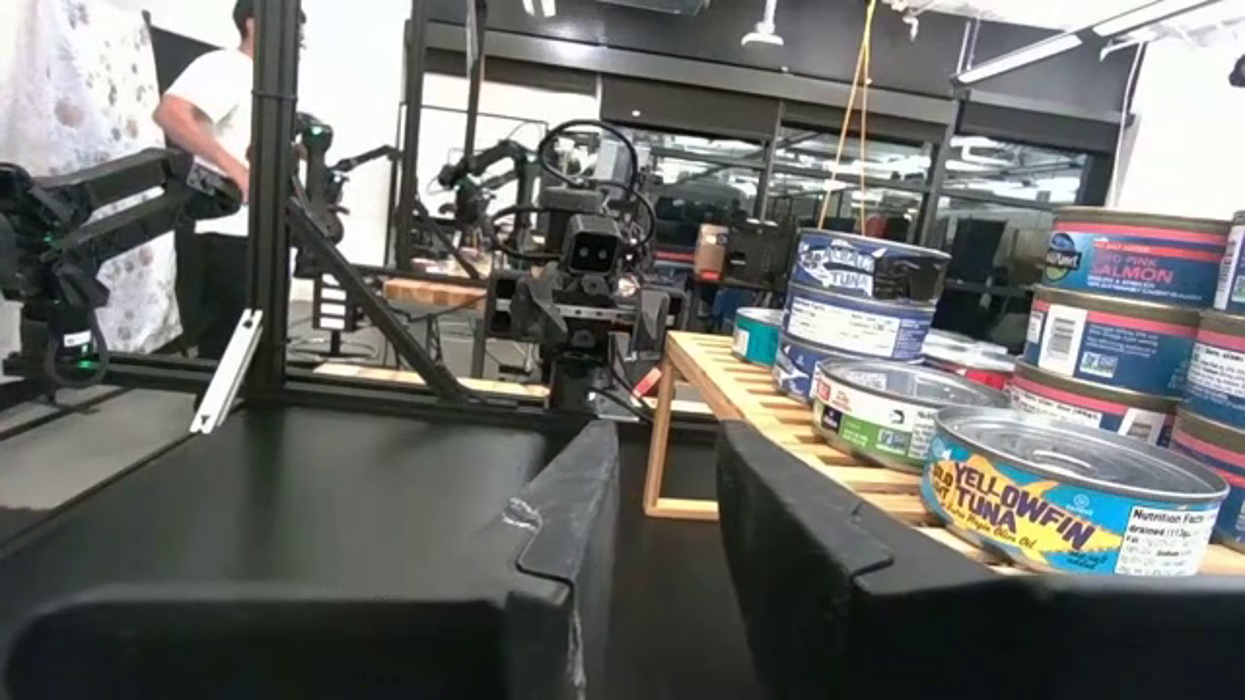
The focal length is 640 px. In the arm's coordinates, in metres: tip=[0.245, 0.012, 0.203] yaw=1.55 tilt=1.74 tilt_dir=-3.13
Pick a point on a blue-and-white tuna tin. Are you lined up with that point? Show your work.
Blue-and-white tuna tin: at (853, 265)
Going straight down, the gripper lands: below the picture
Offset right in the picture ≈ 0.115 m
Offset up in the picture ≈ 0.252 m
Picture right, in the arm's axes = (cos(yaw), sin(yaw)) = (cos(1.55), sin(1.55)) = (0.021, 1.000)
Picture up, in the arm's axes = (-sin(yaw), cos(yaw)) = (-1.000, 0.021)
Move = offset right × picture right + offset up × picture up = 0.115 × (0.021, 1.000) + 0.252 × (-1.000, 0.021) = (-0.250, 0.120) m
Goal = tip + move = (0.245, 0.012) + (-0.250, 0.120) = (-0.005, 0.132) m
Distance to move = √((-0.250)² + 0.120²) = 0.277 m
Lined up (within 0.02 m)? 0.277 ≥ 0.02, so no
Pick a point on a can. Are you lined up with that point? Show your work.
Can: at (1057, 492)
Going straight down, the gripper lands: below the picture
Offset right in the picture ≈ 0.128 m
Offset up in the picture ≈ 0.078 m
Picture right, in the arm's axes = (cos(yaw), sin(yaw)) = (cos(1.55), sin(1.55)) = (0.021, 1.000)
Picture up, in the arm's axes = (-sin(yaw), cos(yaw)) = (-1.000, 0.021)
Move = offset right × picture right + offset up × picture up = 0.128 × (0.021, 1.000) + 0.078 × (-1.000, 0.021) = (-0.075, 0.130) m
Goal = tip + move = (0.245, 0.012) + (-0.075, 0.130) = (0.170, 0.142) m
Distance to move = √((-0.075)² + 0.130²) = 0.150 m
Lined up (within 0.02 m)? 0.150 ≥ 0.02, so no
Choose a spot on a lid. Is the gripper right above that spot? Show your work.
Lid: at (1074, 454)
Going straight down, the gripper lands: below the picture
Offset right in the picture ≈ 0.150 m
Offset up in the picture ≈ 0.102 m
Picture right, in the arm's axes = (cos(yaw), sin(yaw)) = (cos(1.55), sin(1.55)) = (0.021, 1.000)
Picture up, in the arm's axes = (-sin(yaw), cos(yaw)) = (-1.000, 0.021)
Move = offset right × picture right + offset up × picture up = 0.150 × (0.021, 1.000) + 0.102 × (-1.000, 0.021) = (-0.099, 0.152) m
Goal = tip + move = (0.245, 0.012) + (-0.099, 0.152) = (0.146, 0.164) m
Distance to move = √((-0.099)² + 0.152²) = 0.181 m
Lined up (within 0.02 m)? 0.181 ≥ 0.02, so no
